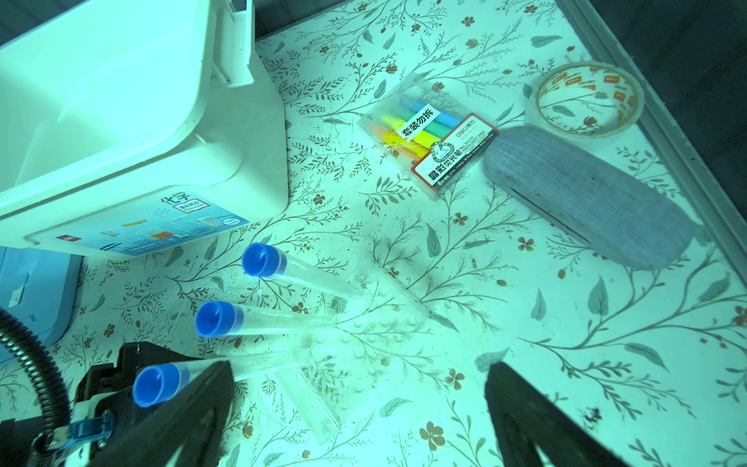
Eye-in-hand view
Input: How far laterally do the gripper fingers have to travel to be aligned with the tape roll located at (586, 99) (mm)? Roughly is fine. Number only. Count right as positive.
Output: 244
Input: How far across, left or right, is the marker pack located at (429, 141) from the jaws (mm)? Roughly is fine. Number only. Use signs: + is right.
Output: 81
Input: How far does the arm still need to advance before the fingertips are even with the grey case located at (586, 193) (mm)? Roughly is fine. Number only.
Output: 137
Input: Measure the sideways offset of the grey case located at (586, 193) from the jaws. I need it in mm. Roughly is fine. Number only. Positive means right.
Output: 187
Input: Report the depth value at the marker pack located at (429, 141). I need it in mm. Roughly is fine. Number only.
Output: 293
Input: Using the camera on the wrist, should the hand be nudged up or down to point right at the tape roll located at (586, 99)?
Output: up
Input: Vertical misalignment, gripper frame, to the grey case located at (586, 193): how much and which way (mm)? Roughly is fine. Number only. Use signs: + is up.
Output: 14
